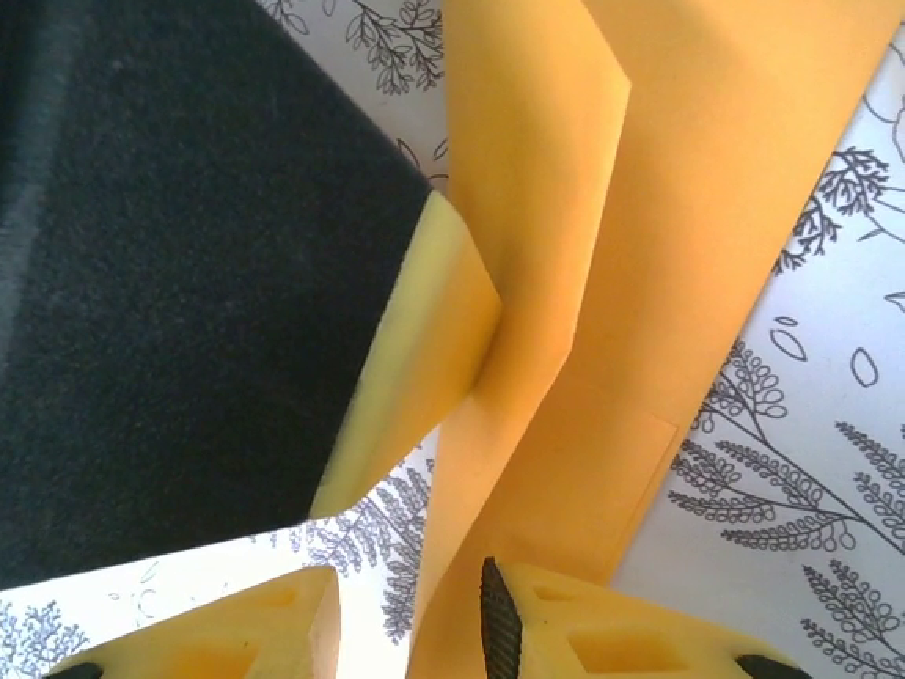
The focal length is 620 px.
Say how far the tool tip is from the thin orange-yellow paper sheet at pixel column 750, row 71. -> The fingertips are 9.5 cm from the thin orange-yellow paper sheet at pixel column 750, row 71.
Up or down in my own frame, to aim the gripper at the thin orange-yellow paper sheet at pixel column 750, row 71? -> In the end effector's frame, pointing straight at the thin orange-yellow paper sheet at pixel column 750, row 71 requires the gripper to move up.
